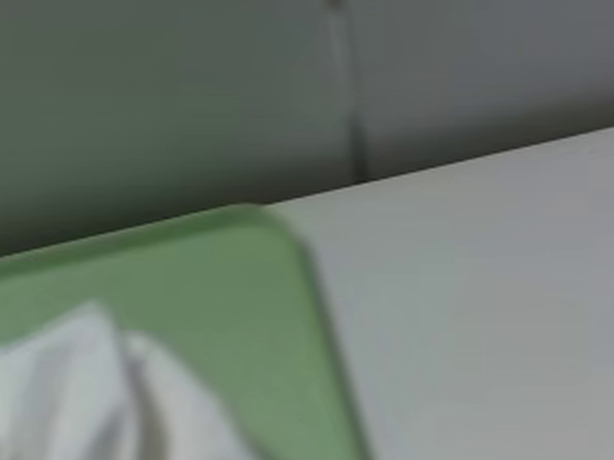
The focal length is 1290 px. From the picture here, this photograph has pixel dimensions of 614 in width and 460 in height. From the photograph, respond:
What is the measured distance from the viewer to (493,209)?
0.644 m

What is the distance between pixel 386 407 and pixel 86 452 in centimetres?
14.8

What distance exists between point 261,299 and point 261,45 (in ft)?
0.397

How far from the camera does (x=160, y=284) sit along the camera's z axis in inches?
25.12

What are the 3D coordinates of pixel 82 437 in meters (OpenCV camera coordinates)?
(-0.083, 0.077, 0.470)

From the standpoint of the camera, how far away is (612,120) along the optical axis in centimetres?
70.6

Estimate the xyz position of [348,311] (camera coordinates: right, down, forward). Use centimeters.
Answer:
(1.9, 3.8, 60.1)

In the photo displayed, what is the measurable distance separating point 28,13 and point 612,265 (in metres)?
0.290

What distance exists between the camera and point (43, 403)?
49.0 centimetres

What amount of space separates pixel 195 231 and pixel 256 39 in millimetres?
103

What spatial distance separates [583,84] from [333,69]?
0.134 meters

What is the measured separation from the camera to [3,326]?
62.9 centimetres

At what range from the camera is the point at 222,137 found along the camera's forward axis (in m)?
0.661

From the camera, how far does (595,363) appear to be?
56.8 centimetres

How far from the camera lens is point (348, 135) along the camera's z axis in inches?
26.57

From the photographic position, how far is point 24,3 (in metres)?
0.579

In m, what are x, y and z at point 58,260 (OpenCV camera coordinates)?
(-0.127, 0.015, 0.652)

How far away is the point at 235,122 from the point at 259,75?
0.031m
